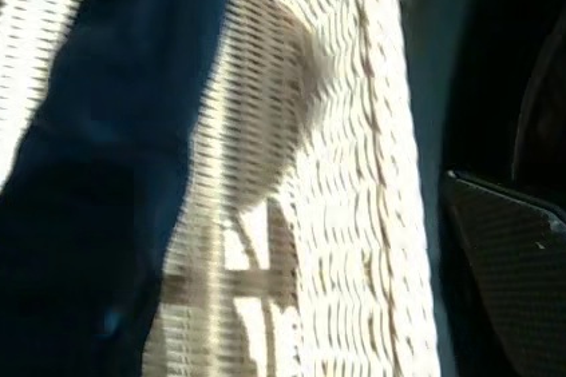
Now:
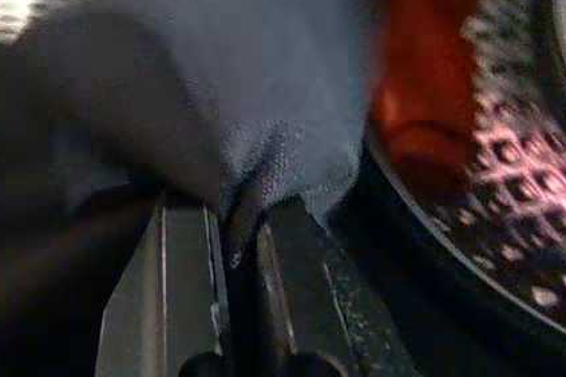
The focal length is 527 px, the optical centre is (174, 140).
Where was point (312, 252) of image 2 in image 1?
on the gripper
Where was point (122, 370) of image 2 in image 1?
on the gripper
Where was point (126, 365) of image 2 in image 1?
on the gripper
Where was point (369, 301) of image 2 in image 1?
on the gripper
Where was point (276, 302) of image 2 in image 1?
on the gripper
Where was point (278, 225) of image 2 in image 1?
on the gripper
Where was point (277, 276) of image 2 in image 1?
on the gripper
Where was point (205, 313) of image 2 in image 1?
on the gripper
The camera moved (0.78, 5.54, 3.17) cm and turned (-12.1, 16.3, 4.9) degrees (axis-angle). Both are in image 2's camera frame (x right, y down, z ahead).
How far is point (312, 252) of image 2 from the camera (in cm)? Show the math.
Same point in image 1: it moves with the camera, so can't triangulate
Depth ≈ 7.9 cm
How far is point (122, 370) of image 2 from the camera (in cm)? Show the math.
Same point in image 1: it moves with the camera, so can't triangulate
Depth ≈ 6.2 cm
